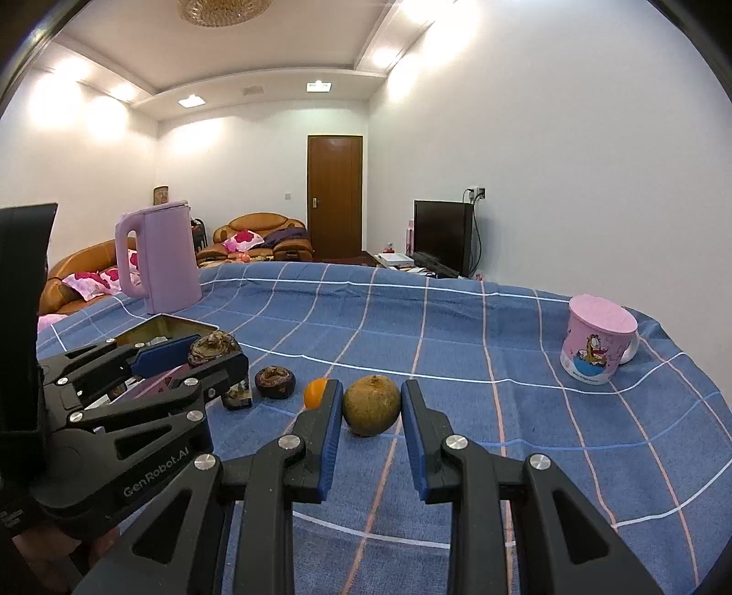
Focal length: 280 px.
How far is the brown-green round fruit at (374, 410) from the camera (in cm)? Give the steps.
Physical size ≈ 2.4 cm
Endpoints: (358, 379), (385, 430)
Apparent size = sqrt((385 - 358)^2 + (430 - 379)^2) = 58 px
Distance = focal length * physical size / apparent size = 280 * 2.4 / 58 = 11.6 cm
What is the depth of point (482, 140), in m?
1.37
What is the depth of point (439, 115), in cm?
176.3
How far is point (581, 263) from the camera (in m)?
0.88
